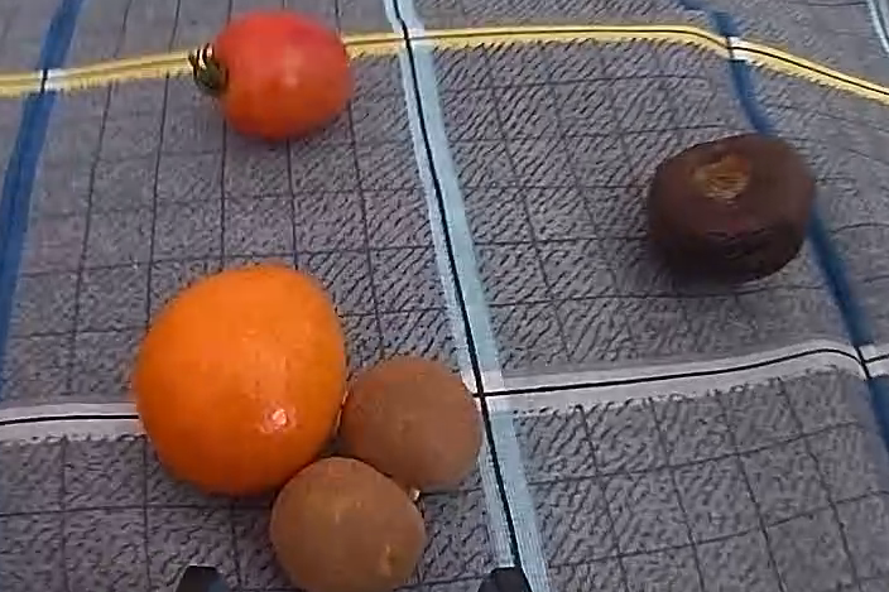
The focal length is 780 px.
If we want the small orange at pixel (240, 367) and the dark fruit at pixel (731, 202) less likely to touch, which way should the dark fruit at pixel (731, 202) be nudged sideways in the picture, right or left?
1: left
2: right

2: right

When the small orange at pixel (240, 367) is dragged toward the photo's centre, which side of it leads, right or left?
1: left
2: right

2: right

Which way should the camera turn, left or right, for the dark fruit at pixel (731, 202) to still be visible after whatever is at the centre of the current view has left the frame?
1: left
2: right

2: right

